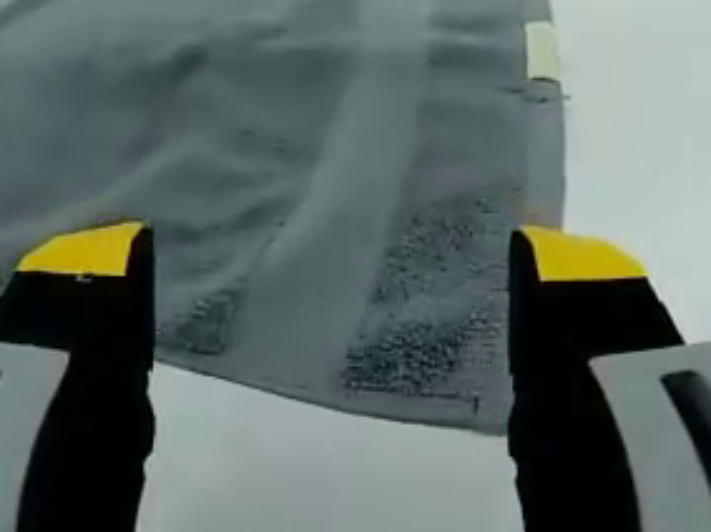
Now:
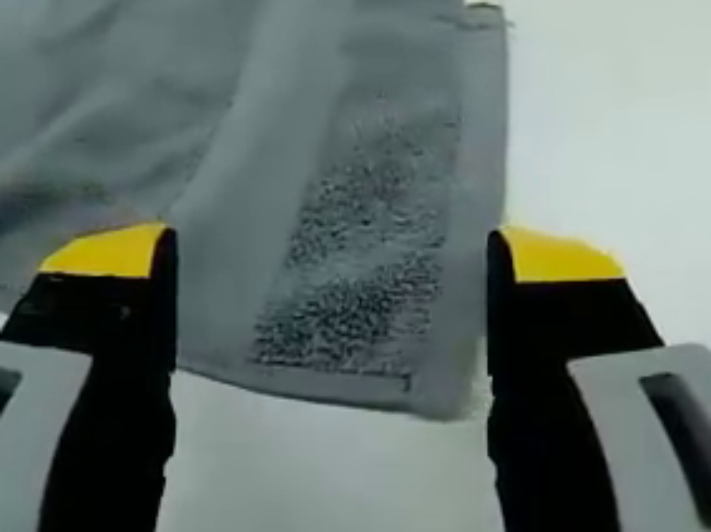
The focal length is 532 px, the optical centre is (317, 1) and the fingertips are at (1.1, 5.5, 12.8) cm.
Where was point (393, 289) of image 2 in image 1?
[467, 326]
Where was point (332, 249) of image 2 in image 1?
[414, 291]
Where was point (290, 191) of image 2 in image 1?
[374, 238]
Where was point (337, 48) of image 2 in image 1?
[415, 113]
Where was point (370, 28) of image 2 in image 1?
[443, 96]
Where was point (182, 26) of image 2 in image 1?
[262, 79]
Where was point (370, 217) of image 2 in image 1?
[447, 264]
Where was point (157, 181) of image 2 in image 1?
[247, 223]
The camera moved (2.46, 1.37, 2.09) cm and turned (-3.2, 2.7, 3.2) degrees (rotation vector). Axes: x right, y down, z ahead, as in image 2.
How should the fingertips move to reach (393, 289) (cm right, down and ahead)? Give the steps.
Match in image 1: (467, 326)
Lens distortion: too large to triangulate
Estimated depth ≈ 12.4 cm
Right of the camera ≈ 2.0 cm
Down from the camera ≈ 7.6 cm
Offset = (right, down, depth) - fingertips = (2.0, 7.6, 12.4) - (1.1, 5.5, 12.8) = (0.9, 2.1, -0.4) cm
Is that point where the fingertips would close? no
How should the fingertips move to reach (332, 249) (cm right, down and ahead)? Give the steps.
Match in image 1: (414, 291)
Lens distortion: too large to triangulate
Estimated depth ≈ 13.7 cm
Right of the camera ≈ 0.4 cm
Down from the camera ≈ 6.9 cm
Offset = (right, down, depth) - fingertips = (0.4, 6.9, 13.7) - (1.1, 5.5, 12.8) = (-0.7, 1.4, 0.9) cm
Is that point where the fingertips would close? maybe
